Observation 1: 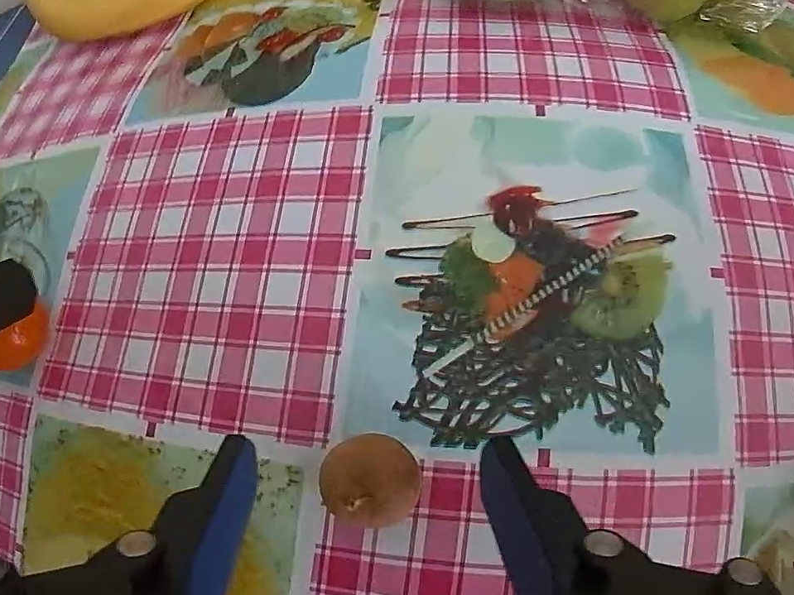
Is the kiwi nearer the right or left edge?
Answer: Right.
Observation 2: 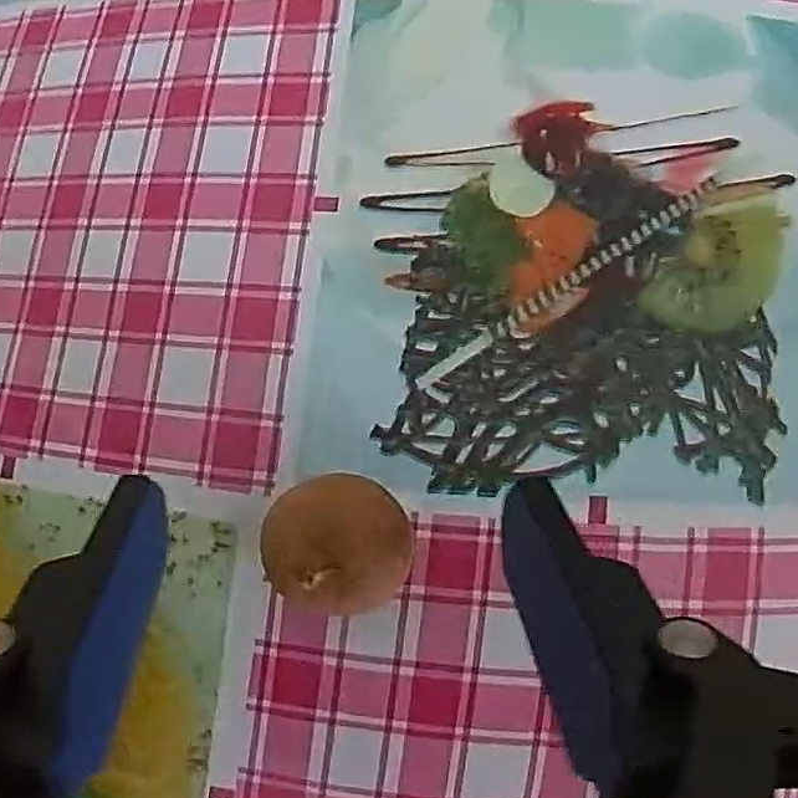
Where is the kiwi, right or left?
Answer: Right.
